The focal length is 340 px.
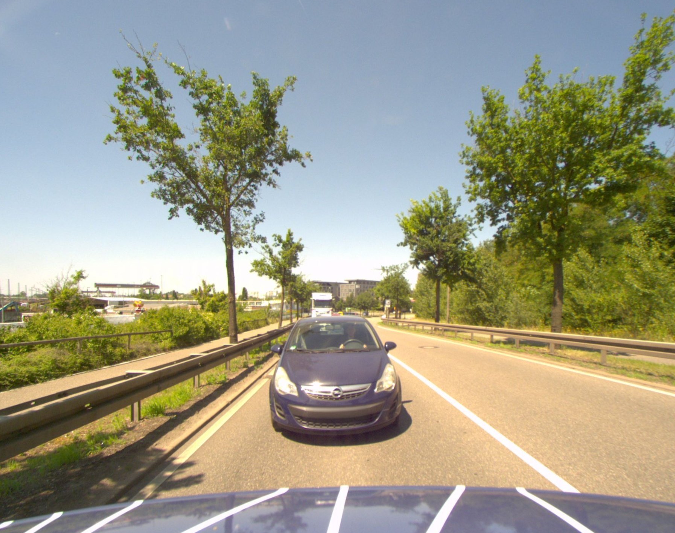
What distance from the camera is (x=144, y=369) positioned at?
9.54 meters

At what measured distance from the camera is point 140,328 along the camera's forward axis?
521 inches

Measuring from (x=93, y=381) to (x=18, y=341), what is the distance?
2.06 meters

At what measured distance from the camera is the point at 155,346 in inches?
504

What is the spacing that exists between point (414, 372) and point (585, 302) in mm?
16173

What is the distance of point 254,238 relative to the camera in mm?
11112

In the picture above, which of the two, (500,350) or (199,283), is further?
(199,283)

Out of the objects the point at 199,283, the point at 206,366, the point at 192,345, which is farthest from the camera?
the point at 199,283

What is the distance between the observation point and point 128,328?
14.2 metres

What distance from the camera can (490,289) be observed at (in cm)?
2741

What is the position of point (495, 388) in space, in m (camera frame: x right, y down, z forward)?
(3.24, 2.48, 6.67)

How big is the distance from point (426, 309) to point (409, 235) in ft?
76.2

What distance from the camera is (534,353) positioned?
11.2 m

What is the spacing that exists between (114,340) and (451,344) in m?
13.2

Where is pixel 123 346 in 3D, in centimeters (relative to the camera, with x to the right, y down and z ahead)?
(-723, 273, 1151)

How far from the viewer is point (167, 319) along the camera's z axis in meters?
14.1

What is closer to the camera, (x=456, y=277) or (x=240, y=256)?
(x=240, y=256)

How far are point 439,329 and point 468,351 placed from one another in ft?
34.8

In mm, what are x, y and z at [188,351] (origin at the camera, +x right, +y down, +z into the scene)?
(-6060, 3481, 13742)

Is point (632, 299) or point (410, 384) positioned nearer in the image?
point (410, 384)

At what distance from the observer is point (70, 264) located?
17614mm

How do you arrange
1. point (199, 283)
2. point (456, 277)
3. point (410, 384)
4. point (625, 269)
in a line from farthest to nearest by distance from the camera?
point (199, 283) > point (456, 277) > point (625, 269) > point (410, 384)

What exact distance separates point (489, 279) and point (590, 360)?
61.4 feet
